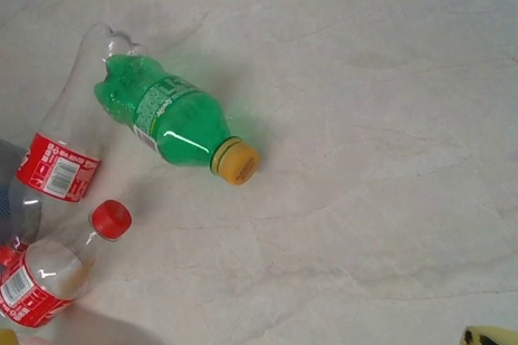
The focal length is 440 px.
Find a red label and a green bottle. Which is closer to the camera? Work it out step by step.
Red label: pixel (54, 170), depth ~ 38.9 cm
Green bottle: pixel (171, 114), depth ~ 31.9 cm
Comparison: 31.9 < 38.9
Closer: green bottle
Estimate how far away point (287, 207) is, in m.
0.317
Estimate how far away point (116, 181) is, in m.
0.416
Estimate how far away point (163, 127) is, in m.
0.321
